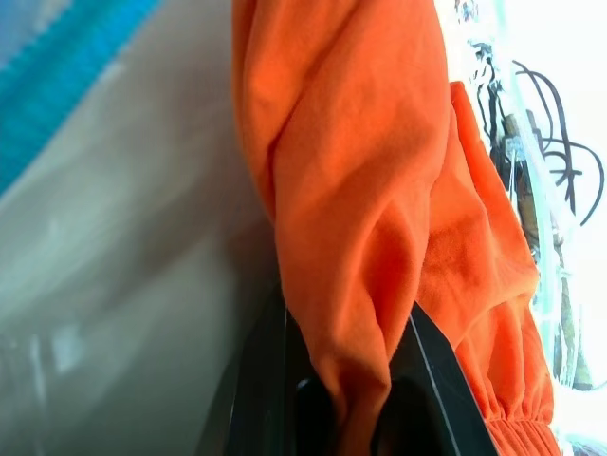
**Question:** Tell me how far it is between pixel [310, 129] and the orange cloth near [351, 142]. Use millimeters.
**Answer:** 7 mm.

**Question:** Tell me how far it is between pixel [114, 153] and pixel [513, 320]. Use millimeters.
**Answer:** 131 mm.

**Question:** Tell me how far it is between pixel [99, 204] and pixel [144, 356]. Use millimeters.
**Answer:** 31 mm.

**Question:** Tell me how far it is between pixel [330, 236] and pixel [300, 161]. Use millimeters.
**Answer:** 14 mm.

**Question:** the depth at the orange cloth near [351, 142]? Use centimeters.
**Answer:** 6.4 cm.

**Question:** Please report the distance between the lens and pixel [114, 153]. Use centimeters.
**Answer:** 7.6 cm.

